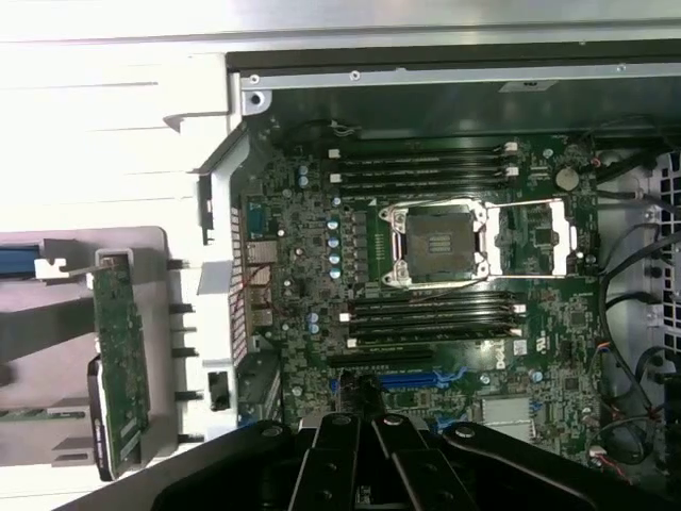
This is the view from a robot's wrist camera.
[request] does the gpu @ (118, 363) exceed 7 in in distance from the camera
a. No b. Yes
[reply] b
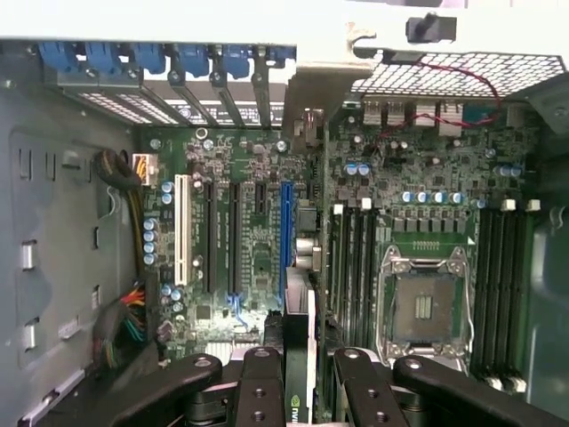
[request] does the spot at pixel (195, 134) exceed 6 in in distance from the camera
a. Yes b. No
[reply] a
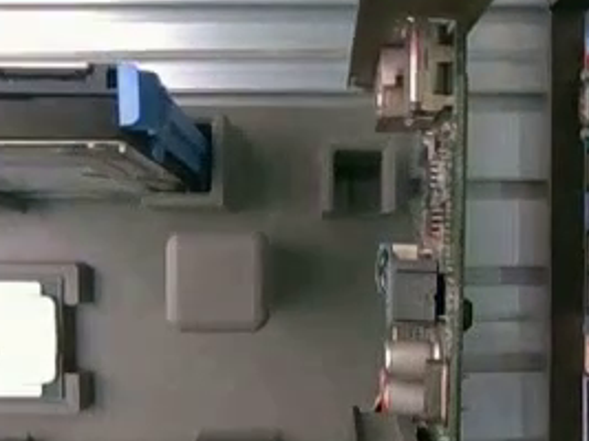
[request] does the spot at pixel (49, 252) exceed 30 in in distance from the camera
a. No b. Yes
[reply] a
